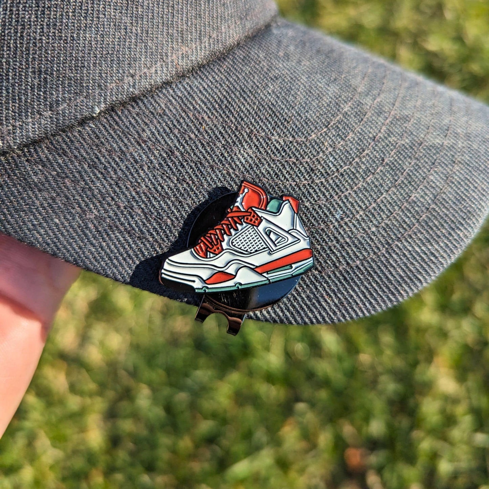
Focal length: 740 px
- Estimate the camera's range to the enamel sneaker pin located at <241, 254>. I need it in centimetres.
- 16.9 centimetres
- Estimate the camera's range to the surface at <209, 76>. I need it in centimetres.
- 17.4 centimetres
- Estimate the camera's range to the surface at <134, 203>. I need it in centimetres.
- 16.7 centimetres
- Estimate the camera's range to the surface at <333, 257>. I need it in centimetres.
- 17.2 centimetres
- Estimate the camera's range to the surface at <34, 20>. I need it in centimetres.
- 15.8 centimetres
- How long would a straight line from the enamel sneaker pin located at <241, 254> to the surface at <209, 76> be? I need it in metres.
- 0.043 metres
